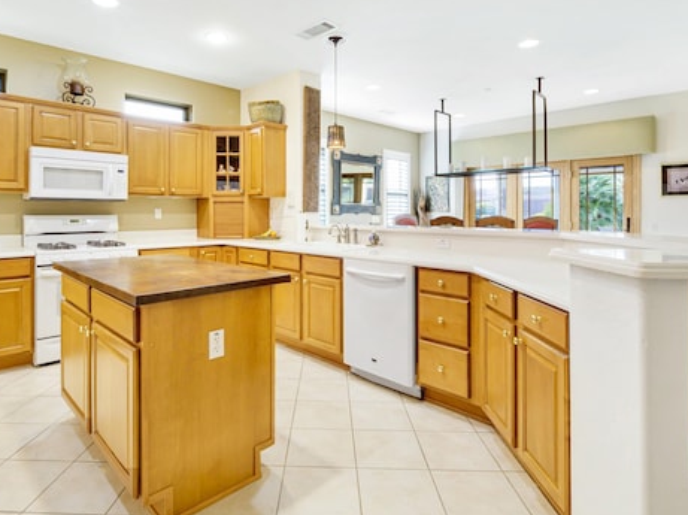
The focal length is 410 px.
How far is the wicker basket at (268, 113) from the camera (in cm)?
441.4
